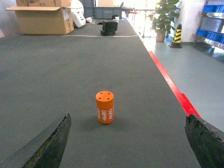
how long the orange cap at [104, 107] in real life
Answer in cm. Round it. around 9 cm
gripper aperture needed for the orange cap at [104, 107] in cm? Round it. around 4 cm
